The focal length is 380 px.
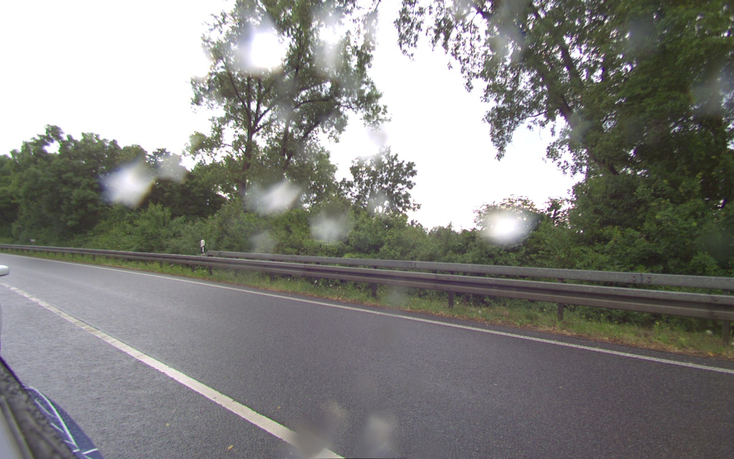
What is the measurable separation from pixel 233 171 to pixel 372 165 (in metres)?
15.1

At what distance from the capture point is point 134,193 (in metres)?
25.8

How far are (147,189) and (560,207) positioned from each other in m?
29.5

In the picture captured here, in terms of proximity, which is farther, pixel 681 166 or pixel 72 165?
pixel 72 165

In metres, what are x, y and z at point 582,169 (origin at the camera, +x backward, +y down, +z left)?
(-15.08, -2.26, -8.76)

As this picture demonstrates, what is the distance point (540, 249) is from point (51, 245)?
1480 inches

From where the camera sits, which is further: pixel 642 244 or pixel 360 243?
pixel 360 243

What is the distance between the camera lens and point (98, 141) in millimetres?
34495

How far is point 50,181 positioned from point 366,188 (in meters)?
29.1

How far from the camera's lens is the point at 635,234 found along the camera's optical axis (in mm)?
7462

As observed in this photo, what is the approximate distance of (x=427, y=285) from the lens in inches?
296

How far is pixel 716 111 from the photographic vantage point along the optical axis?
676cm

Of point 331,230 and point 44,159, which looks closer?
point 331,230

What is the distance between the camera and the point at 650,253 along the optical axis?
283 inches

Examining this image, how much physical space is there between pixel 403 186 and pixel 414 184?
317 cm

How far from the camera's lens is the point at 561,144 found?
13510 mm

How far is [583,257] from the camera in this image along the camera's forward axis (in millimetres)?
8141

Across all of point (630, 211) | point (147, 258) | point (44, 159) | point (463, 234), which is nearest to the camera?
point (630, 211)

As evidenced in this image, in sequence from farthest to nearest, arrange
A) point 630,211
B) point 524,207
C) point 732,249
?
point 524,207 > point 630,211 > point 732,249

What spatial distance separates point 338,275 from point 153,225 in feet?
54.0

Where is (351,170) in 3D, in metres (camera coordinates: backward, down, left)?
(-42.99, -6.31, 1.05)

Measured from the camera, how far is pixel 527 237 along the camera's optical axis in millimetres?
9392

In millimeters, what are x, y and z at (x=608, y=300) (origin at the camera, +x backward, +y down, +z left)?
(-5545, 1028, -3593)
